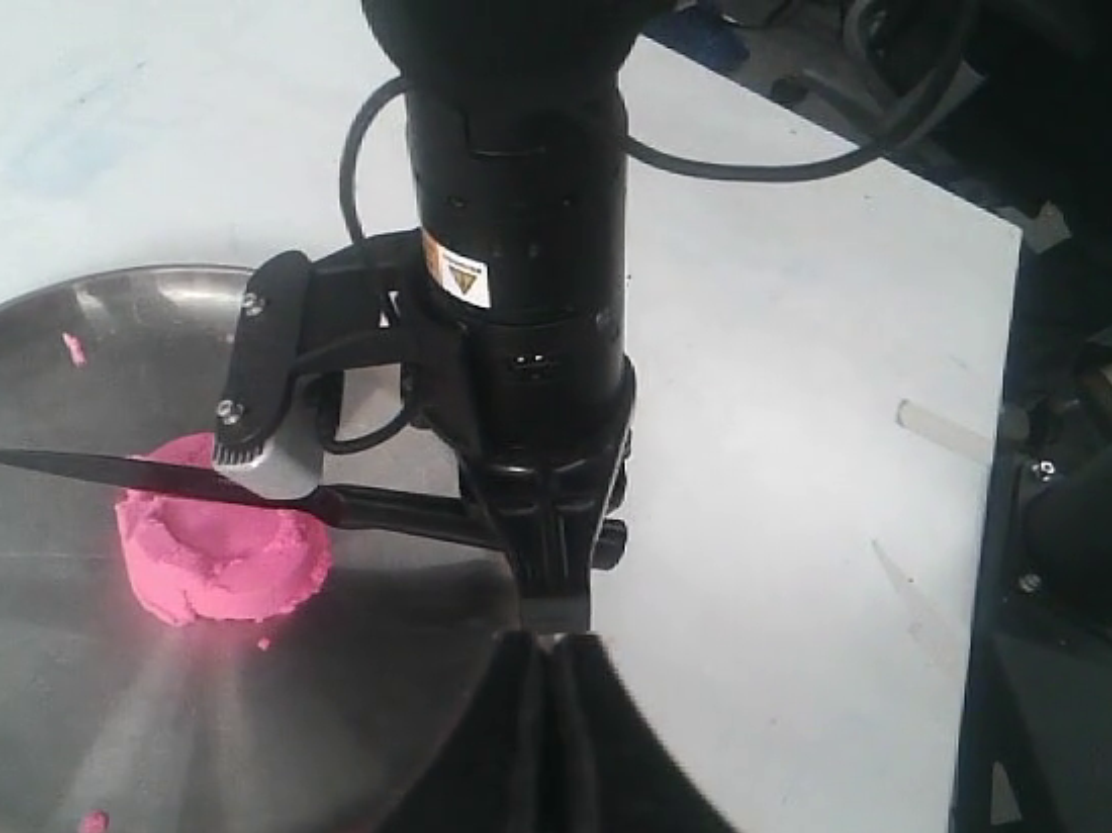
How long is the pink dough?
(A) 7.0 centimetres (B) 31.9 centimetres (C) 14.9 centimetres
A
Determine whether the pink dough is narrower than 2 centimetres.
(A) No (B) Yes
A
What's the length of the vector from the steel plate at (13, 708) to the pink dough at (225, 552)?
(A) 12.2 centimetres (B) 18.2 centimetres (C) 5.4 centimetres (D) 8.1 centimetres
D
